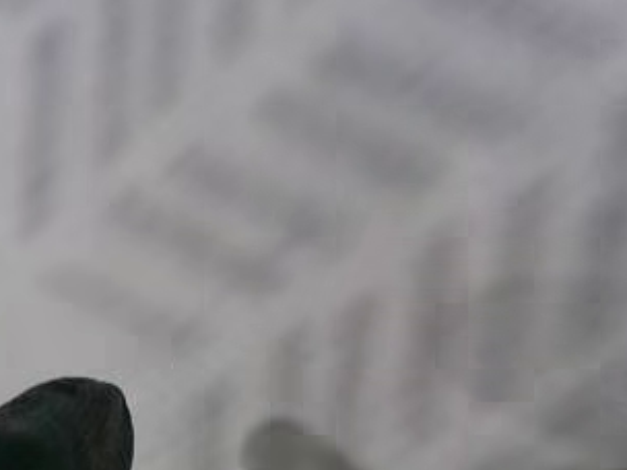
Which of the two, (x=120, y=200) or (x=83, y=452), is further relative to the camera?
(x=120, y=200)

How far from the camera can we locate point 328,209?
0.128 m

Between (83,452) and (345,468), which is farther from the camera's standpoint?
(345,468)

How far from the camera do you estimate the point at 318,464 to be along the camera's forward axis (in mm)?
130

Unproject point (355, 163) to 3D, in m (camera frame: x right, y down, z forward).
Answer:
(0.006, -0.010, 0.126)

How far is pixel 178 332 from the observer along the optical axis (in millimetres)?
138

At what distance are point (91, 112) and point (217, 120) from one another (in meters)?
0.024

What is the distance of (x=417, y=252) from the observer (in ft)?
0.404

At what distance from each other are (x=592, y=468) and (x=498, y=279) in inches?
1.30

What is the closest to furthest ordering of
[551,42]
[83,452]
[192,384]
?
[83,452] → [551,42] → [192,384]

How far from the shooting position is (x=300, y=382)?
0.130 m

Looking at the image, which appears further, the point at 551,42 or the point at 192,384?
the point at 192,384

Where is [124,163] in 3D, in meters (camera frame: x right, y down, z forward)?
(-0.031, -0.011, 0.141)

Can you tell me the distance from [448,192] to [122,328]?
60mm

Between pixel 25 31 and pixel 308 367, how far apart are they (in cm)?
7.6

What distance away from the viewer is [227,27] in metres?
0.134

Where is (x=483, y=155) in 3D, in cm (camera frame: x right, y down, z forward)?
(2.4, -1.1, 11.9)

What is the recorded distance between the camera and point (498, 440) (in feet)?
0.403

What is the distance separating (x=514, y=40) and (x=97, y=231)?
7.4cm

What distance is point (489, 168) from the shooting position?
0.119m

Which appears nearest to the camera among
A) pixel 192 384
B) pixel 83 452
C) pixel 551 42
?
pixel 83 452

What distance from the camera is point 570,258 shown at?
0.378 feet

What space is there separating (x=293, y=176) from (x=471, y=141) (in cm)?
2.8
